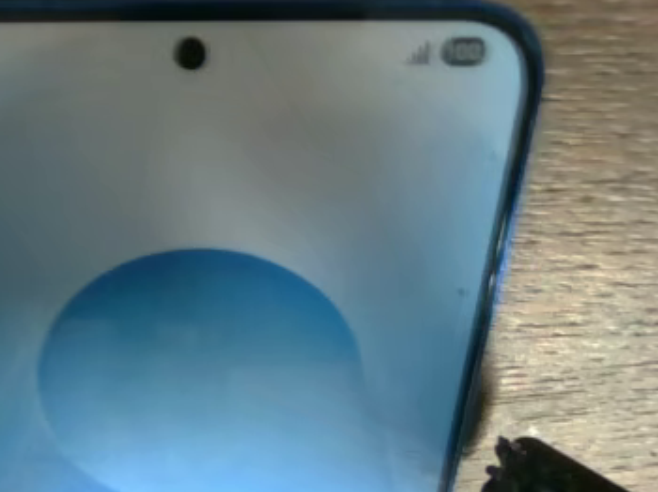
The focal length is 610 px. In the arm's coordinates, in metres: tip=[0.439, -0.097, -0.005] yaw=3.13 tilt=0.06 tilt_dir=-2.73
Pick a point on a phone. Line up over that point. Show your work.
Phone: at (192, 183)
Spot straight below the gripper: (235, 465)
Error right in the image: about -0.006 m
Error up in the image: about 0.049 m
Image right, in the arm's axes = (cos(yaw), sin(yaw)) = (cos(3.13), sin(3.13)) = (-1.000, 0.012)
Image up, in the arm's axes = (-sin(yaw), cos(yaw)) = (-0.012, -1.000)
Move = error right * image right + error up * image up = -0.006 * (-1.000, 0.012) + 0.049 * (-0.012, -1.000) = (0.005, -0.049) m
New position = tip + move = (0.439, -0.097) + (0.005, -0.049) = (0.444, -0.146) m
Length of the move = sqrt(0.005^2 + (-0.049)^2) = 0.049 m
Lined up already (within 0.02 m)? 0.049 >= 0.02, so no
